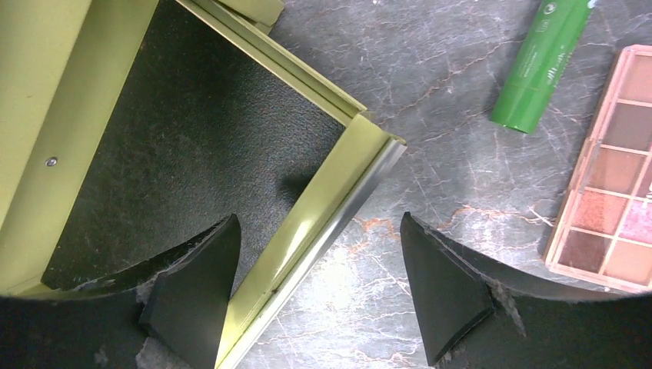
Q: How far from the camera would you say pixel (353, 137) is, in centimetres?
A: 10.6 cm
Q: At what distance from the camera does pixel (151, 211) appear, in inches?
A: 8.1 in
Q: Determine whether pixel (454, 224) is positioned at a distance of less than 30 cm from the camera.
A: yes
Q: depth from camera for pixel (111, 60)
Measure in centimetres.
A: 17.5 cm
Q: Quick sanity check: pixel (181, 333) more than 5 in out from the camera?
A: no
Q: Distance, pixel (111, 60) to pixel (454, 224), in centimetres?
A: 20.1 cm
